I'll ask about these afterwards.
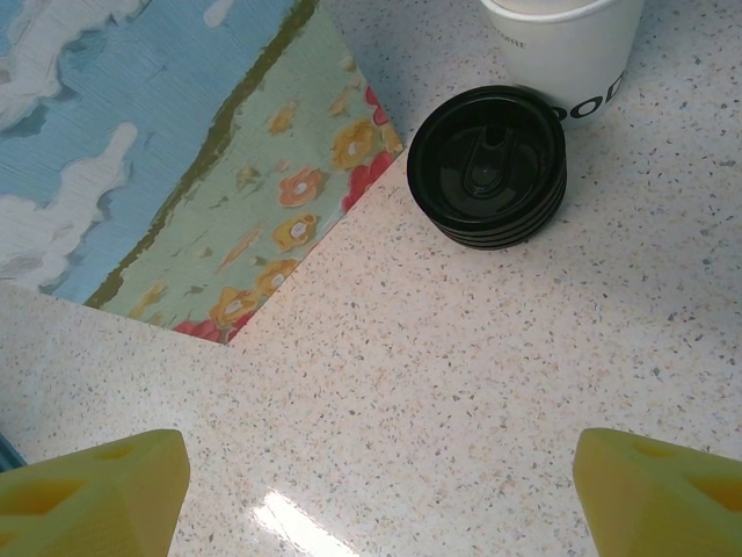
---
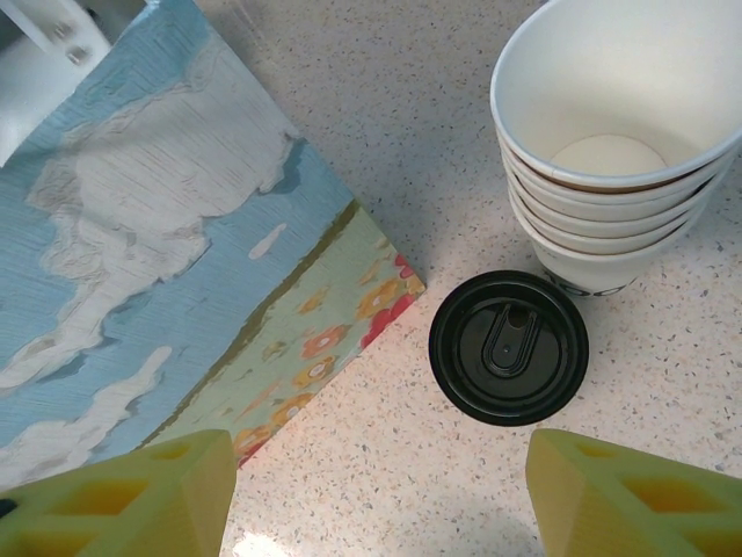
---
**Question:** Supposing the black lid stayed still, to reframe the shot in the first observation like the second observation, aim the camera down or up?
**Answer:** up

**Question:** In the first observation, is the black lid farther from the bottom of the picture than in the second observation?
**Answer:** yes

